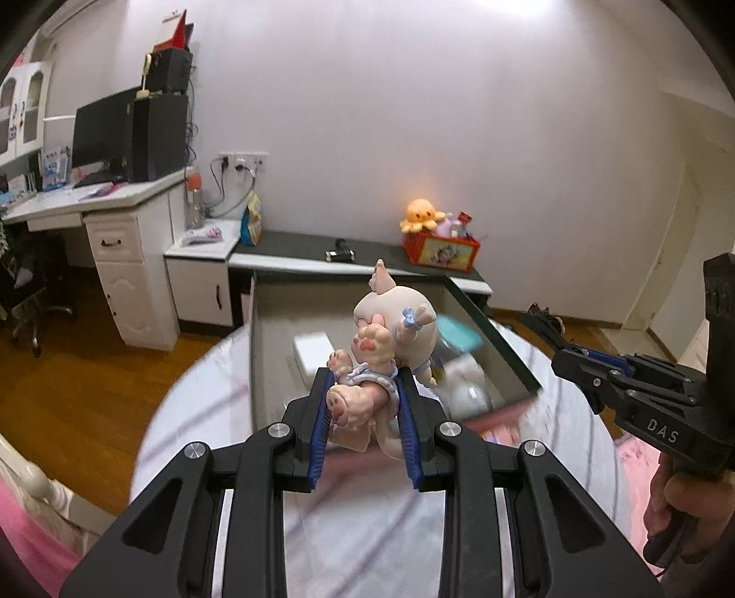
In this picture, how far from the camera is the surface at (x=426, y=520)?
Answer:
6.9 inches.
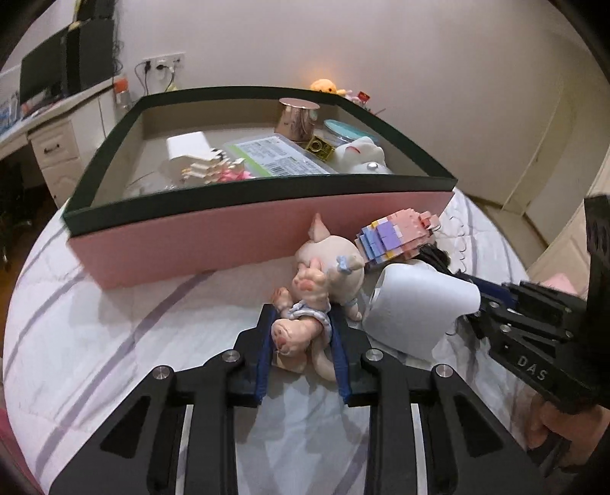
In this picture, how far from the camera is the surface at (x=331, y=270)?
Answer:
4.2 inches.
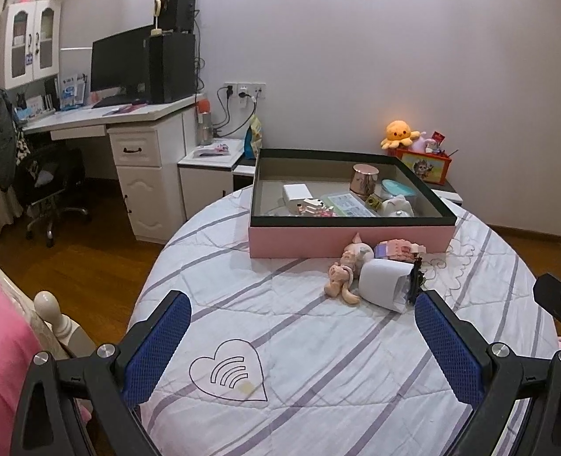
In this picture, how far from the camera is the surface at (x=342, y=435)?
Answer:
6.2 inches.
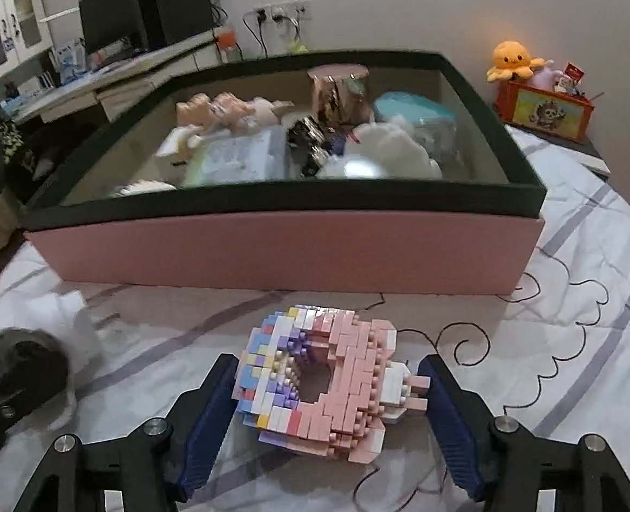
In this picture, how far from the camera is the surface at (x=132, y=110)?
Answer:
9.8 inches.
